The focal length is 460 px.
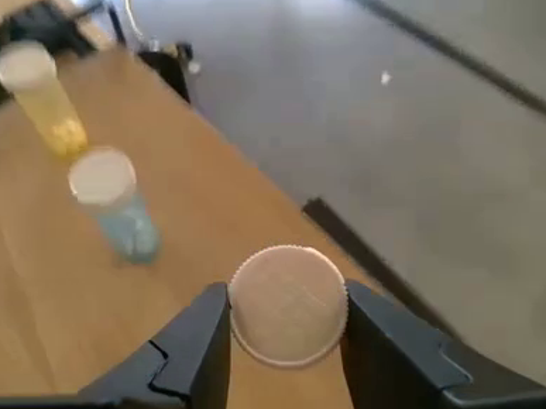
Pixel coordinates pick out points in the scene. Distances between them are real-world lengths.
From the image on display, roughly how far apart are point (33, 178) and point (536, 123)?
1.657m

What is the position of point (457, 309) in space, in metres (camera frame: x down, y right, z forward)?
(0.274, 0.478, 1.205)

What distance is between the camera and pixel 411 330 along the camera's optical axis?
80 mm

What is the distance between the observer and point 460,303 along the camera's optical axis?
1215mm

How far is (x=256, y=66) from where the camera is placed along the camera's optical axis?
66.62 inches

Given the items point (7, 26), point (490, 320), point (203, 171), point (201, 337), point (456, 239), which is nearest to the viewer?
point (201, 337)

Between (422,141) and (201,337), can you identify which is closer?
(201,337)

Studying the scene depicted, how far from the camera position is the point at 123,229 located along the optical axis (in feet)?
0.671

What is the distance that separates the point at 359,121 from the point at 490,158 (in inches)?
16.64

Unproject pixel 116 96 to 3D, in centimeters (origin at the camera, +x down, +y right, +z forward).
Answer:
(-6.8, -10.0, 28.8)

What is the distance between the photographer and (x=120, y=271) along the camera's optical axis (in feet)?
0.743

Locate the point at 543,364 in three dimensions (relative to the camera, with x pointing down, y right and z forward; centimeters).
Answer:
(39.2, 66.0, 113.6)

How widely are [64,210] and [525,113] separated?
65.69 inches

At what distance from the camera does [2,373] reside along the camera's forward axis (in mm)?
200

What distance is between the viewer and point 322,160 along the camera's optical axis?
1463 millimetres

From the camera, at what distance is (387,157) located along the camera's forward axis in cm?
147.5

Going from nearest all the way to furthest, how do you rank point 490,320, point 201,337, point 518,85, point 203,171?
1. point 201,337
2. point 203,171
3. point 490,320
4. point 518,85

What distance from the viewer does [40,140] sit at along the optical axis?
0.888ft

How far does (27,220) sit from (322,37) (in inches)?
66.87

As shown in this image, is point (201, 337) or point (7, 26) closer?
point (201, 337)

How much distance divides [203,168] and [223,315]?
0.591ft

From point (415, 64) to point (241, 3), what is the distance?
2.410ft

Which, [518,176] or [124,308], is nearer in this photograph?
[124,308]
